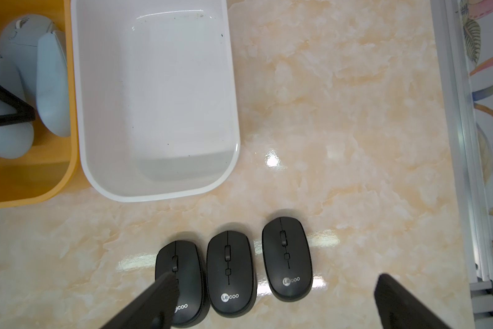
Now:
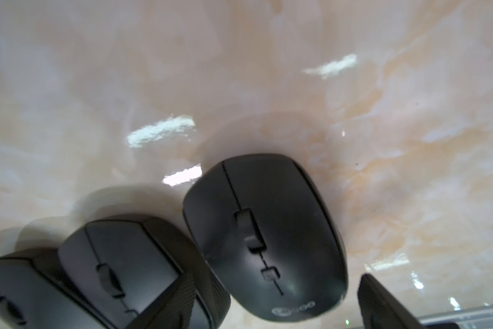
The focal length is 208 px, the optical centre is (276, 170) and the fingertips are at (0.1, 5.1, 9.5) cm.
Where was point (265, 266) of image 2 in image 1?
[286, 252]
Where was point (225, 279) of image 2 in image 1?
[267, 259]
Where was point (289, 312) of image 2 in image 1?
[289, 282]
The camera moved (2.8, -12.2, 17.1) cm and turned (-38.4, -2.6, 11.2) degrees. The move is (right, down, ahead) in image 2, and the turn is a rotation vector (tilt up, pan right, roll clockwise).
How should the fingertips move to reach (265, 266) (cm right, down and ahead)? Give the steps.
Match in image 1: (286, 252)
Lens distortion: small
With the camera's turn undone = (286, 252) rotated by (38.4, 2.6, -11.2) degrees = (297, 103)
Disparity in y = 103 - 266 = -163 px
Pixels from centre = 103 - 170 = -67 px
Depth = (focal length · move down - pixels from centre · move ahead) / disparity = (208 · (-12.2) - (-67) · 17.1) / (-163) = (-2537.6 - (-1145.7)) / (-163) = -1391.9 / (-163) = 8.5 cm
Right of the camera ≈ -0.4 cm
Down from the camera ≈ 3.7 cm
From the fingertips = (right, down, depth) - fingertips = (-0.4, 3.7, 8.5) - (0.1, 5.1, 9.5) = (-0.5, -1.4, -1.0) cm
Between the fingers? maybe
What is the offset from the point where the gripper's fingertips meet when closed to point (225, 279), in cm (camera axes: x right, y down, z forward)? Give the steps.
Match in image 1: (267, 259)
Lens distortion: small
With the camera's turn undone = (267, 259) rotated by (38.4, 2.6, -11.2) degrees = (280, 113)
Disparity in y = 113 - 279 = -166 px
Pixels from centre = 113 - 170 = -57 px
Depth = (focal length · move down - pixels from centre · move ahead) / disparity = (208 · (-12.2) - (-57) · 17.1) / (-166) = (-2537.6 - (-974.7)) / (-166) = -1562.9 / (-166) = 9.4 cm
Right of the camera ≈ -2.3 cm
Down from the camera ≈ 4.6 cm
From the fingertips = (right, down, depth) - fingertips = (-2.3, 4.6, 9.4) - (0.1, 5.1, 9.5) = (-2.4, -0.5, -0.1) cm
Between the fingers? maybe
